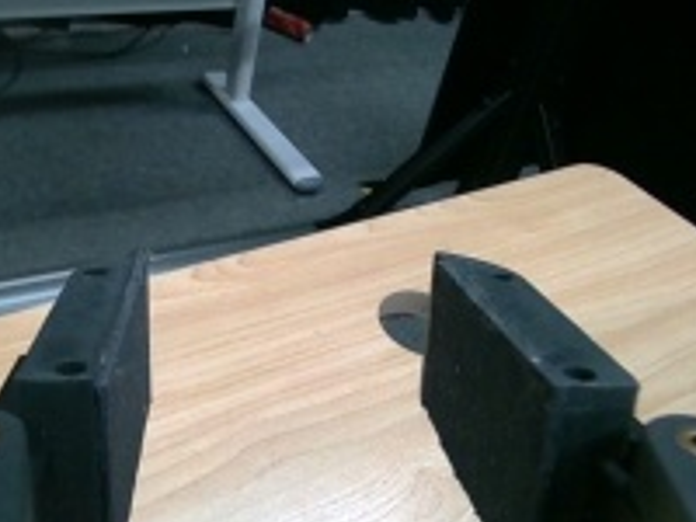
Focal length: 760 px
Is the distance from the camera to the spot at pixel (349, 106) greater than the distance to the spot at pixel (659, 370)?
Yes.

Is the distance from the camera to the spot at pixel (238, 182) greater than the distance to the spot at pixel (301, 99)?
No.

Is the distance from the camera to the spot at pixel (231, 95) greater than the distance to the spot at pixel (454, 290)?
Yes.

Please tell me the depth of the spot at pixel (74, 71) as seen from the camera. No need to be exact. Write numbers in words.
One hundred seventy-seven centimetres.

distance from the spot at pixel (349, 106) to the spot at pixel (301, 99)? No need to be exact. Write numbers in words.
Twelve centimetres.

